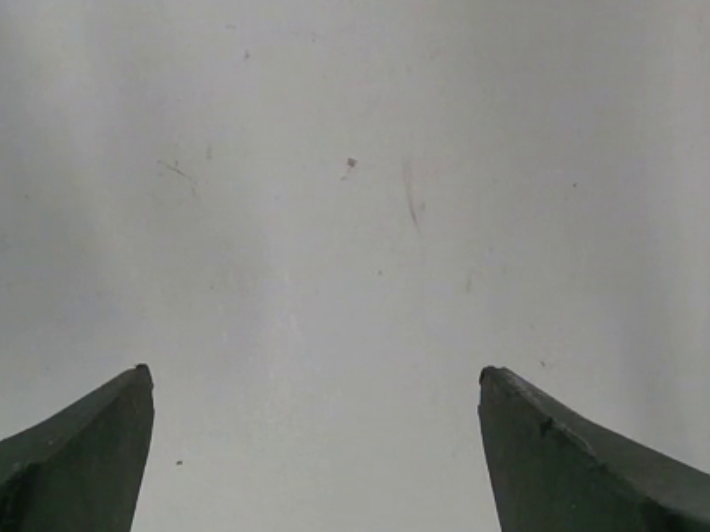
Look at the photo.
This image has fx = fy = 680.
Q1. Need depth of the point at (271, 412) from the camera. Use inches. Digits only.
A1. 10.3

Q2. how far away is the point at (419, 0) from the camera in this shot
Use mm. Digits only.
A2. 278

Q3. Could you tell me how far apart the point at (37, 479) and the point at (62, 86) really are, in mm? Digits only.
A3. 160

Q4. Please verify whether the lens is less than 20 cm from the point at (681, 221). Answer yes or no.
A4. No

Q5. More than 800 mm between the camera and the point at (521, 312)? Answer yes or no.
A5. No

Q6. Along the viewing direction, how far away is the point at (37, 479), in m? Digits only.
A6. 0.086

